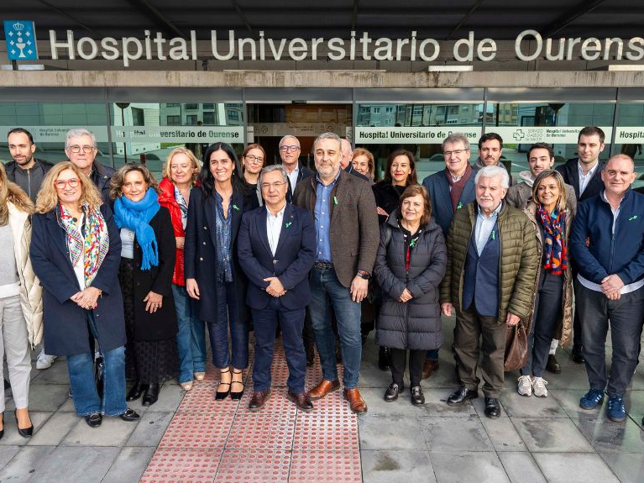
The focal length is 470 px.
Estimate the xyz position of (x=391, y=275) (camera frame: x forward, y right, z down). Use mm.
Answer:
(3591, 528, 254)

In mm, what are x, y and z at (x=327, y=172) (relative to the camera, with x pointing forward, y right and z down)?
(3586, 45, -520)

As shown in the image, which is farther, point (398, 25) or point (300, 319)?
point (398, 25)

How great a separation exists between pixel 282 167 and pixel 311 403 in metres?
1.85

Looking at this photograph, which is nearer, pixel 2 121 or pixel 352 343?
pixel 352 343

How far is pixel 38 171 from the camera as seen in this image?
14.9 feet

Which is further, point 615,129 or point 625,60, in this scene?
point 625,60

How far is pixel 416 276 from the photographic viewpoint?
11.7 ft

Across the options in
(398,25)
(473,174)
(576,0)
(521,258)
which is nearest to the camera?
(521,258)

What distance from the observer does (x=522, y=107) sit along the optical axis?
953 centimetres

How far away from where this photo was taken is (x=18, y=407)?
3379 mm

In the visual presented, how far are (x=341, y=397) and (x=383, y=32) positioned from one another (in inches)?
385

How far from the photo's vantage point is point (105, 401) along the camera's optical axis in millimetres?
3530

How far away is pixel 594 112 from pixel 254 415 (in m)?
9.29

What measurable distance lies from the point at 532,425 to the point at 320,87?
756 centimetres

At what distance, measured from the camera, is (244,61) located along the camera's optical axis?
11809 millimetres

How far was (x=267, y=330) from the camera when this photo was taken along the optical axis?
367cm

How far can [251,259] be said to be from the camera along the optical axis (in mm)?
3480

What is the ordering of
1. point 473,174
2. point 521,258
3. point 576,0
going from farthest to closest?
point 576,0 → point 473,174 → point 521,258

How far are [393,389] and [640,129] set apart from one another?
8.92 metres

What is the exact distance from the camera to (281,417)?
142 inches

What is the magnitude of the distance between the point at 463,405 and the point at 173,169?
2968 mm

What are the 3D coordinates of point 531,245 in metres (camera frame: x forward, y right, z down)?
(3.44, 1.52, 0.03)
